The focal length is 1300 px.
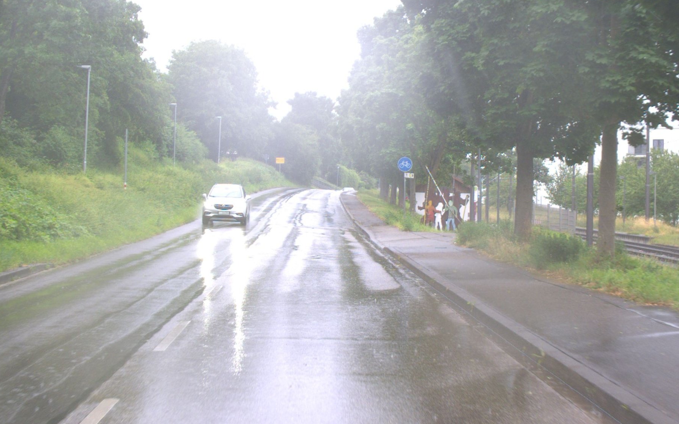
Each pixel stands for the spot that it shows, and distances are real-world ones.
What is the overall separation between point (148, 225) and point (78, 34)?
15.6 m

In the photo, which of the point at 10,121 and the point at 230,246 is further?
the point at 10,121

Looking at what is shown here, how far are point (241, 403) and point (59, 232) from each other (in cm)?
2063

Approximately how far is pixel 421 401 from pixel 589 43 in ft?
50.9

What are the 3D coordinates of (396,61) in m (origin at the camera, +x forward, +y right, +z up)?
(69.35, 3.04, 8.01)

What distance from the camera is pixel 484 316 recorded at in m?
16.5

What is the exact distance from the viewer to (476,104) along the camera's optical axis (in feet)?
103

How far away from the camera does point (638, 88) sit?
2009 centimetres

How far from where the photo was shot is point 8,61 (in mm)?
52935

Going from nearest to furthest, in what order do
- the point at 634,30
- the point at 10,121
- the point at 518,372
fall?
the point at 518,372
the point at 634,30
the point at 10,121

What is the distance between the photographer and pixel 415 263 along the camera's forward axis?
2781 centimetres

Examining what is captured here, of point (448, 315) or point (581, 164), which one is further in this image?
point (581, 164)

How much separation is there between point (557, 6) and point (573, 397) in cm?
1155

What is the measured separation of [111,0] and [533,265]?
3560 cm

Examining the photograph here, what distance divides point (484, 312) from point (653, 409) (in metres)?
7.86

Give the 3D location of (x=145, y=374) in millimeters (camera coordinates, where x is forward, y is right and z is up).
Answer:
(10785, -1612, -1347)

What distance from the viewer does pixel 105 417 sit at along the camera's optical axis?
8.93 meters

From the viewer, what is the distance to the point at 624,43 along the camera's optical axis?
20.4 meters

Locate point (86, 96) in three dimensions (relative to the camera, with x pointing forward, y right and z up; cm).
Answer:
(6035, -1178, 533)

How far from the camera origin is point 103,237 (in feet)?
104

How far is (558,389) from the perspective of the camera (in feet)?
34.9

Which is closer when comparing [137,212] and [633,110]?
[633,110]

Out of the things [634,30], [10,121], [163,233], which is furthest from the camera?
[10,121]
